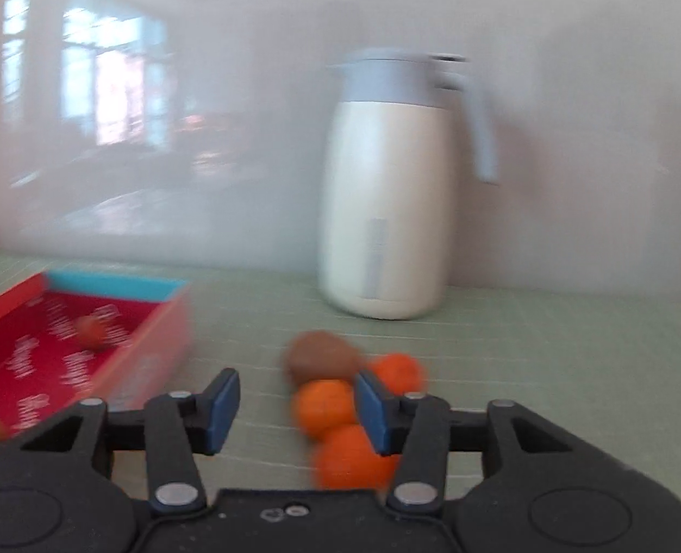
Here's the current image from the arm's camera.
(1) How far apart, point to point, are the surface at 578,180 and the surface at 383,191 (centimeters)?
Solution: 29.8
(2) How far apart, point to point, are the surface at 543,255 and the surface at 395,71 (centimeters)?
Solution: 31.4
(3) How far apart, point to point, are the surface at 236,12 and the surface at 283,134 (centimeters)?
Solution: 17.9
(4) Estimate depth: the surface at 543,255. In centimeters, please.
Solution: 49.5
